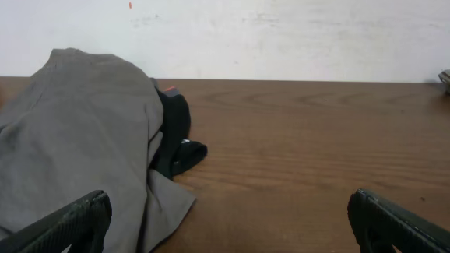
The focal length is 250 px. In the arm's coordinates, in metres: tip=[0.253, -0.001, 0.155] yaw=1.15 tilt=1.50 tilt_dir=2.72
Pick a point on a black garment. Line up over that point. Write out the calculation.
Black garment: at (179, 155)
Where the gripper would land: below the picture
Error right in the picture ≈ -0.063 m
Error up in the picture ≈ 0.205 m
Picture right, in the arm's axes = (cos(yaw), sin(yaw)) = (cos(1.15), sin(1.15)) = (0.408, 0.913)
Picture up, in the arm's axes = (-sin(yaw), cos(yaw)) = (-0.913, 0.408)
Move = error right · picture right + error up · picture up = -0.063 · (0.408, 0.913) + 0.205 · (-0.913, 0.408) = (-0.213, 0.026) m
Target = tip + move = (0.253, -0.001) + (-0.213, 0.026) = (0.040, 0.025) m
Length of the move = √((-0.213)² + 0.026²) = 0.215 m
Lined up already (within 0.02 m)? 0.215 ≥ 0.02, so no
